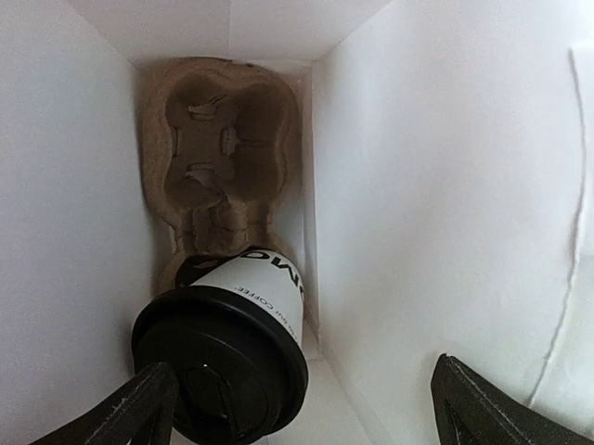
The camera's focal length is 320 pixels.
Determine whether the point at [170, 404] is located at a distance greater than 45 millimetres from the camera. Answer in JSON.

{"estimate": true}

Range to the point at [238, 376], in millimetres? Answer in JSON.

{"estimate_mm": 111}

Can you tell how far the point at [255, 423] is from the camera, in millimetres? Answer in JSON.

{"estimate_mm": 113}

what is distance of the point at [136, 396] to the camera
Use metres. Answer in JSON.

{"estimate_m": 0.071}

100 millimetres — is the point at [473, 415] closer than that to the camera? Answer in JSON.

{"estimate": true}

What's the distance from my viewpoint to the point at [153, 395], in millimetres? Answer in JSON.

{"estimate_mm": 80}

